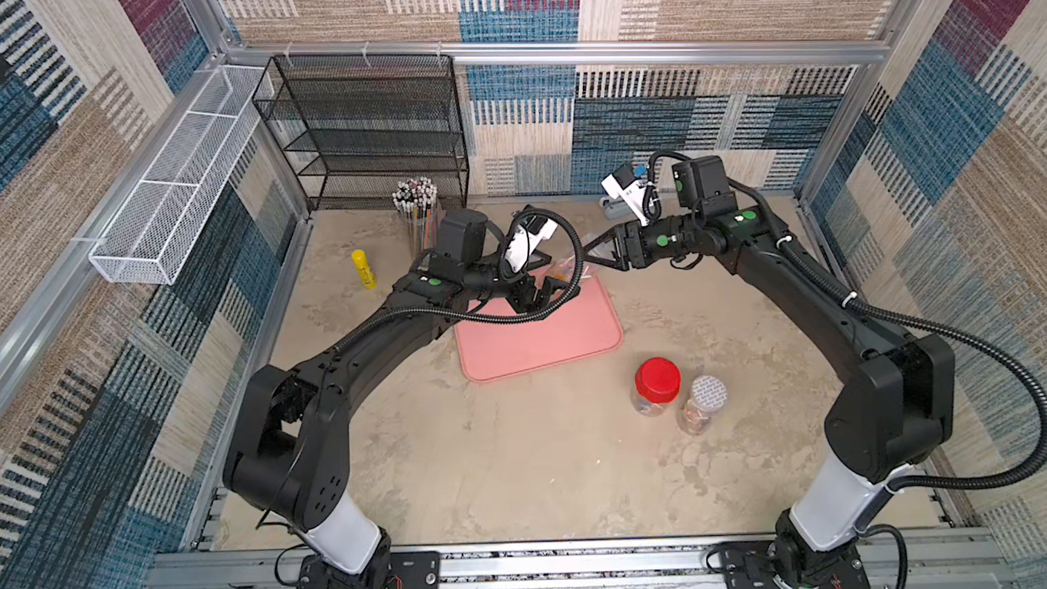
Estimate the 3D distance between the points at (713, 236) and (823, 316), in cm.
15.3
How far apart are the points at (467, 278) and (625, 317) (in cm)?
42.5
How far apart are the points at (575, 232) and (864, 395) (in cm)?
33.2
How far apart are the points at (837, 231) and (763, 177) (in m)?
0.202
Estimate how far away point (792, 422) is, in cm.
89.7
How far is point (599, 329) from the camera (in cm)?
100.1
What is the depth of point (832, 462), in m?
0.564
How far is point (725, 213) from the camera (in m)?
0.678
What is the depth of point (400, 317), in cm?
57.9
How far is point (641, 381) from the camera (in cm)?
84.3
